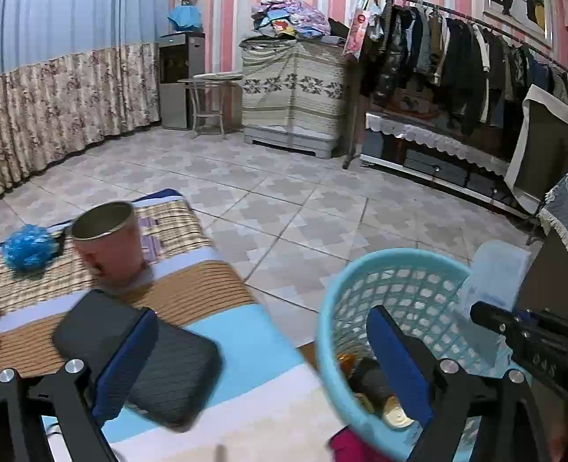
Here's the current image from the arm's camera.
<question>Please tell me the depth of the spot at pixel <439, 324> as seen from the camera.</question>
<answer>Around 0.32 m.</answer>
<question>What distance separates the spot at pixel <150, 169> from the camera?</question>
<answer>Around 1.66 m.</answer>
<question>What's the depth to the spot at pixel <239, 181>?</question>
<answer>Around 1.56 m.</answer>
<question>Which is farther away in this picture, the spot at pixel <69, 99> or the spot at pixel <254, 419>?</question>
<answer>The spot at pixel <69, 99>.</answer>
<question>From the camera, how far is the spot at pixel <67, 90>?</question>
<answer>Around 1.55 m.</answer>
